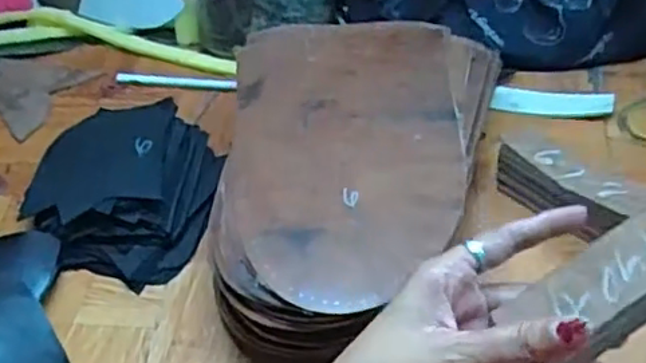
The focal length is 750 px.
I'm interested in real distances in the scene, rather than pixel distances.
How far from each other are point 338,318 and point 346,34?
0.947 ft

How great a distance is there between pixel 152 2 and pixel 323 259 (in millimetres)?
454

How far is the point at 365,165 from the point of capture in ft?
1.639

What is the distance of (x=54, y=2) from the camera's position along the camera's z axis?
0.876 m

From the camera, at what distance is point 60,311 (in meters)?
0.506

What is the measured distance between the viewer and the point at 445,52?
22.98 inches

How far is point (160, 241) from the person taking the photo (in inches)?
21.22

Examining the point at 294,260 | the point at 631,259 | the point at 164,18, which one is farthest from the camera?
the point at 164,18

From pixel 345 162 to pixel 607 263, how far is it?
20.0 cm

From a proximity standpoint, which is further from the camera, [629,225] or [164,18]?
[164,18]

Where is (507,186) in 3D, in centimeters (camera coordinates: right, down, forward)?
(14.2, 0.4, 57.0)

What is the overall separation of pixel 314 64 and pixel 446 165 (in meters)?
0.156

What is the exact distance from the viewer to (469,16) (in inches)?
27.52

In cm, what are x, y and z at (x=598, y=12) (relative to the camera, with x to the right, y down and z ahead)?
(25.2, -15.4, 67.6)

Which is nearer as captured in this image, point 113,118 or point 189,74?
point 113,118

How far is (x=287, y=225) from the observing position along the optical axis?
457 millimetres

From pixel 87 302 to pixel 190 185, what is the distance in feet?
0.384

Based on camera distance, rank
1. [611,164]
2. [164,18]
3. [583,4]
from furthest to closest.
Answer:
[164,18] → [583,4] → [611,164]

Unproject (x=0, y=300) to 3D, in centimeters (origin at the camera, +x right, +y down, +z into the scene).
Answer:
(-21.3, 7.9, 50.0)

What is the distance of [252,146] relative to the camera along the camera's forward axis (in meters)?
0.521

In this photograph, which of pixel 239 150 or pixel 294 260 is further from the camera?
pixel 239 150

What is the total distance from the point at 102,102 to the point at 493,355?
1.597 ft

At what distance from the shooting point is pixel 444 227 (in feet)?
1.486
